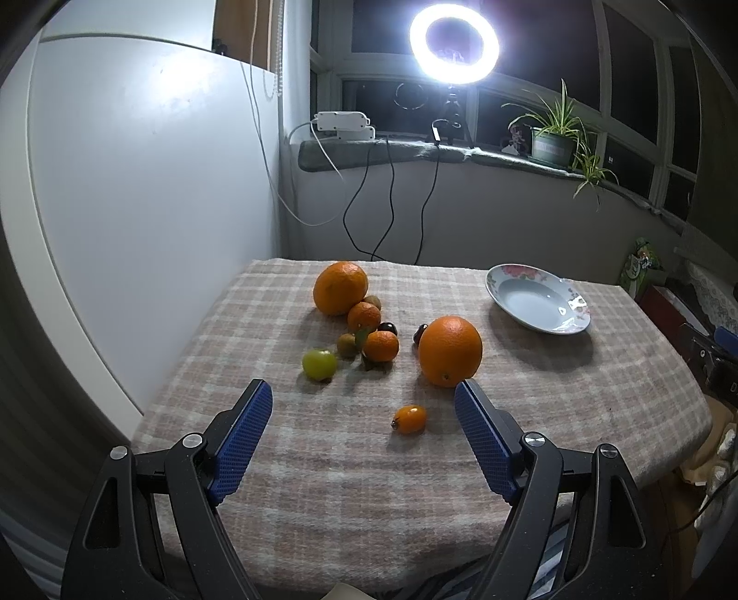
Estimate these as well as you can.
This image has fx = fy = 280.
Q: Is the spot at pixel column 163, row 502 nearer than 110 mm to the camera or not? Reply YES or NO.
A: NO
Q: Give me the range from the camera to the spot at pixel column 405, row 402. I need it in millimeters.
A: From the viewpoint of this photo, the spot at pixel column 405, row 402 is 257 mm away.
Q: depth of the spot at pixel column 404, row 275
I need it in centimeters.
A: The spot at pixel column 404, row 275 appears at a camera distance of 45.6 cm.
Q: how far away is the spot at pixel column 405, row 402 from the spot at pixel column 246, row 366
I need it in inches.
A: The Euclidean distance from the spot at pixel column 246, row 366 to the spot at pixel column 405, row 402 measures 6.8 in.
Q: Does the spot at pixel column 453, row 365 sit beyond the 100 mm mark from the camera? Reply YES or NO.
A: YES
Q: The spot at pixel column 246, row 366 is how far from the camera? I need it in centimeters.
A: Along the camera's viewing axis, the spot at pixel column 246, row 366 is 28.8 cm out.
